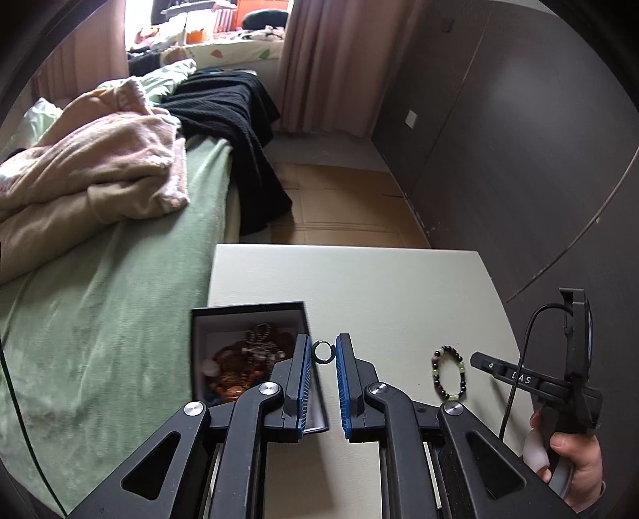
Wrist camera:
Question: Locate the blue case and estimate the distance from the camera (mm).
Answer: I can't find the blue case in this picture.

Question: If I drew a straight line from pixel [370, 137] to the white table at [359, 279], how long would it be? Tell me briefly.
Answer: Around 1575 mm, point to point.

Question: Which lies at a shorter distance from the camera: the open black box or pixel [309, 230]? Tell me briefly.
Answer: I'd say the open black box.

